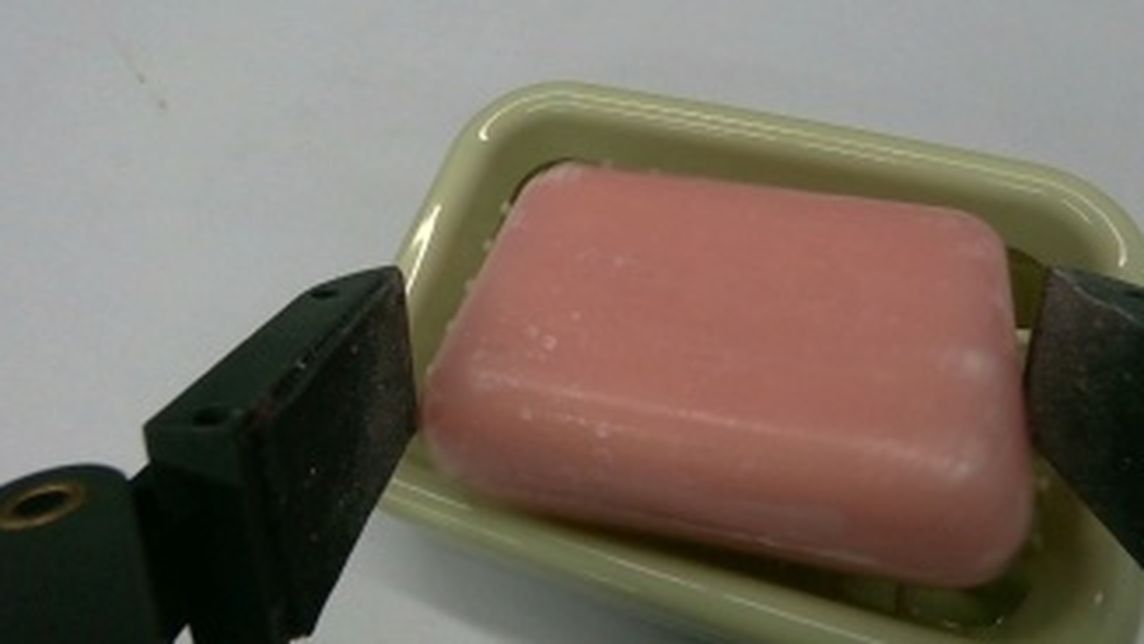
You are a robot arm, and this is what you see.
check: width of the pink soap bar < 3.4 centimeters?
A. Yes
B. No

B.

Give me the longest visible dimension of the pink soap bar.
A. 12.5 centimeters
B. 21.7 centimeters
C. 7.3 centimeters

C.

What is the depth value of the pink soap bar?
A. 4.8 centimeters
B. 10.4 centimeters

B.

Distance of the pale green soap dish at (1023, 638) relative to the pink soap bar at (722, 376)?
A. 5.1 centimeters
B. 2.6 centimeters

A.

